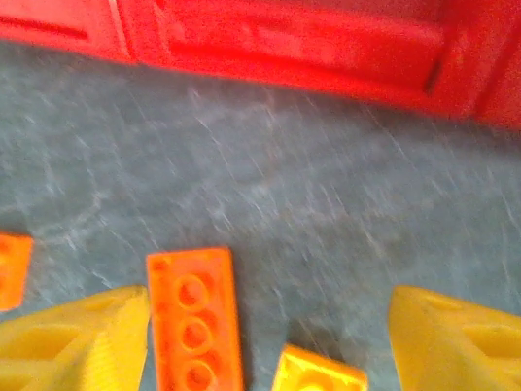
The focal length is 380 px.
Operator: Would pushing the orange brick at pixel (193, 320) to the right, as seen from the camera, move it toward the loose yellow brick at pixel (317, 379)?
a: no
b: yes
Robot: b
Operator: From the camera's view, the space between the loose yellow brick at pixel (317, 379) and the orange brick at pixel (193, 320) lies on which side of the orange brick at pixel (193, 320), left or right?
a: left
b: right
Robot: b
